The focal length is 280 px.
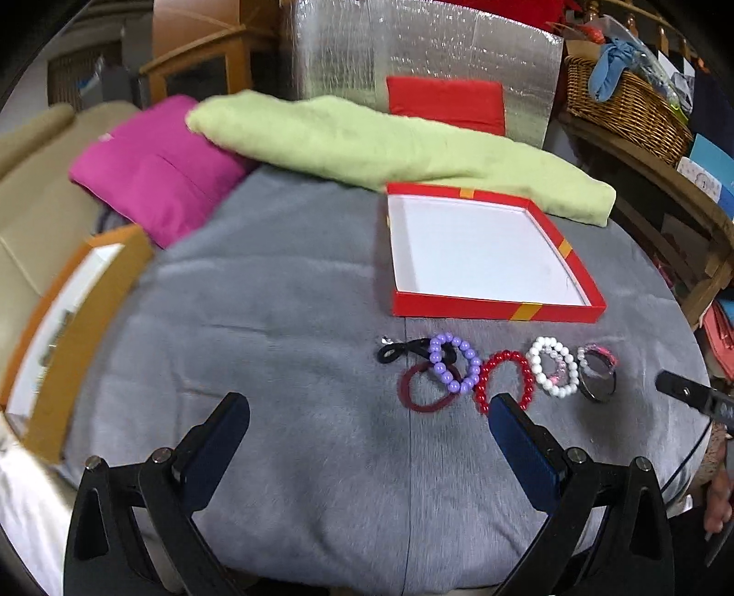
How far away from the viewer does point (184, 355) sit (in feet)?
0.772

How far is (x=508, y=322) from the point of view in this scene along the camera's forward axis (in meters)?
0.266

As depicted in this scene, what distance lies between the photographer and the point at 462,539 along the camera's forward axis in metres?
0.148

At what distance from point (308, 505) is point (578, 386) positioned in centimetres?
26.4

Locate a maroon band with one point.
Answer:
(422, 394)

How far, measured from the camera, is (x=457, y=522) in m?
0.155

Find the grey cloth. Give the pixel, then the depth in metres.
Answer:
(285,294), 0.288 metres

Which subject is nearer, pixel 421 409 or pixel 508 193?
pixel 421 409

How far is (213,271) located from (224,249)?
0.045 m

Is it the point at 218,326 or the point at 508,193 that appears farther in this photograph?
the point at 508,193

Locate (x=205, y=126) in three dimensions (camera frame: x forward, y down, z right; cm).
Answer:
(36.2, -34.0, -29.1)

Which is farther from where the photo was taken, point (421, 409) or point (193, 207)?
point (193, 207)

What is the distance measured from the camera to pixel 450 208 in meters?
0.416

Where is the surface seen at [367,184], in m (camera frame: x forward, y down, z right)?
(0.453, -0.228, 0.001)

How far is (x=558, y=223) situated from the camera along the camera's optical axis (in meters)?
0.438

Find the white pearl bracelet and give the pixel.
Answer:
(553, 372)

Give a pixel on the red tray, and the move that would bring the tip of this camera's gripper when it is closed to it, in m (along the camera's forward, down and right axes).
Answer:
(496, 312), offset (0.127, -0.037, 0.128)

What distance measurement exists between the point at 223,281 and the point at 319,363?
167mm

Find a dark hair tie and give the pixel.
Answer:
[395,352]

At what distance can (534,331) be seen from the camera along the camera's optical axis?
0.850ft

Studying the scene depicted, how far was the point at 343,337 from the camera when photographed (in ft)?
0.831

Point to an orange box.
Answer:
[69, 330]

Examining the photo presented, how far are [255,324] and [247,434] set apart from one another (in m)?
0.109
